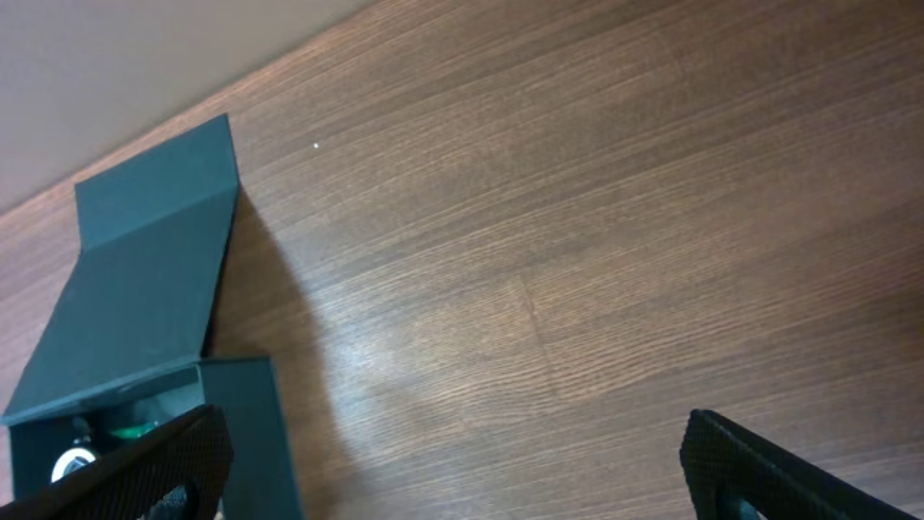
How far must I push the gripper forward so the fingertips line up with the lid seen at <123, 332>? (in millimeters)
246 mm

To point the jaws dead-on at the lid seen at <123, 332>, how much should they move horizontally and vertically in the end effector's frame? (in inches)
Left 10.8 in and down 5.6 in

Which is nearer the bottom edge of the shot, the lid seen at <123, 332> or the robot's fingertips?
The robot's fingertips

